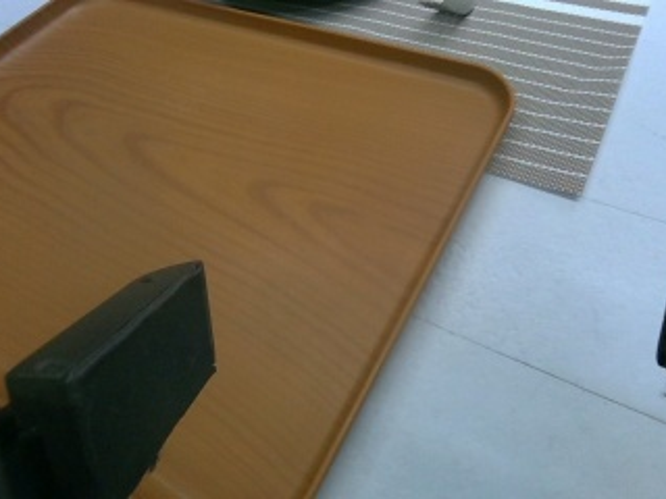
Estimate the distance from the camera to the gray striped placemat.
From where the picture was taken, the gray striped placemat is about 279 millimeters away.
